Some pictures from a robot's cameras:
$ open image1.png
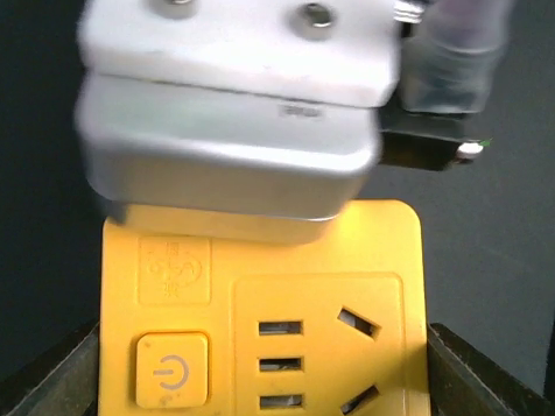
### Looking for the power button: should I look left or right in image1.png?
left

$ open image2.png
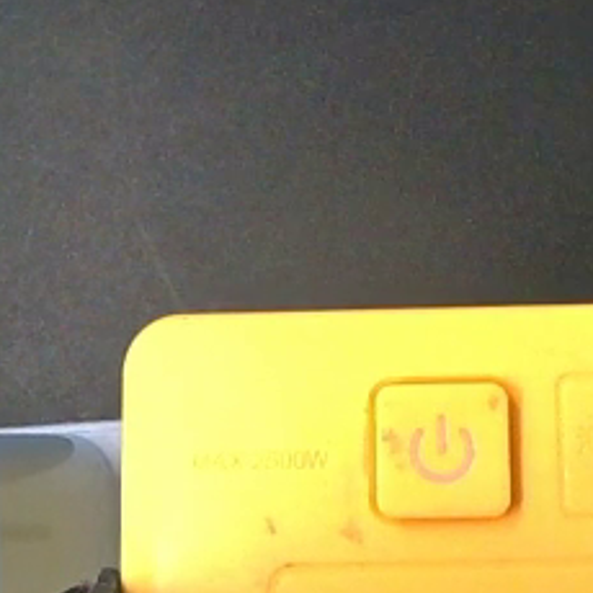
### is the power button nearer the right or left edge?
right

